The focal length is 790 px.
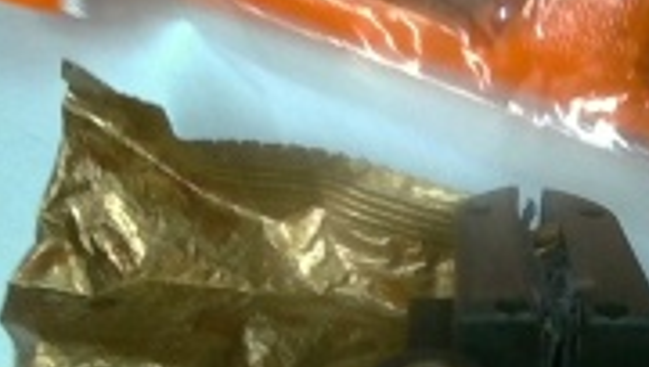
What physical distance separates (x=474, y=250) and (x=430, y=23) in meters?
0.048

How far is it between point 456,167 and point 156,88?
51 millimetres

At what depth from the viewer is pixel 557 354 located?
7.8 centimetres

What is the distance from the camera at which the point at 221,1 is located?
0.136 m

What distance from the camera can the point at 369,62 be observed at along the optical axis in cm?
12.9

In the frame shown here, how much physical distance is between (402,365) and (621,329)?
22 mm

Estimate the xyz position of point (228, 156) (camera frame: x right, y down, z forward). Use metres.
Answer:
(-0.011, -0.003, 0.096)

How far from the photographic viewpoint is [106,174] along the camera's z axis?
0.308 ft

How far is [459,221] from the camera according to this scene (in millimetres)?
93

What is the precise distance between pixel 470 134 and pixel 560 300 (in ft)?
0.149

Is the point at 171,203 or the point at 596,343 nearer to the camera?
the point at 596,343

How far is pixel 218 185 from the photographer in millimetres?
95

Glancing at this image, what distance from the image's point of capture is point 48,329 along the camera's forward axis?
86 mm

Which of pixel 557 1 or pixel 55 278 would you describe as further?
pixel 557 1

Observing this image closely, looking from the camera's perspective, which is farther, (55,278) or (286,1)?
(286,1)

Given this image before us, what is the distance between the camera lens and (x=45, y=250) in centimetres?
9.1

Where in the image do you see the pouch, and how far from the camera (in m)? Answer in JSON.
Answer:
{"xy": [210, 314], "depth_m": 0.090}

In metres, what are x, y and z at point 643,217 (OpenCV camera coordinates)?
(0.048, 0.005, 0.112)
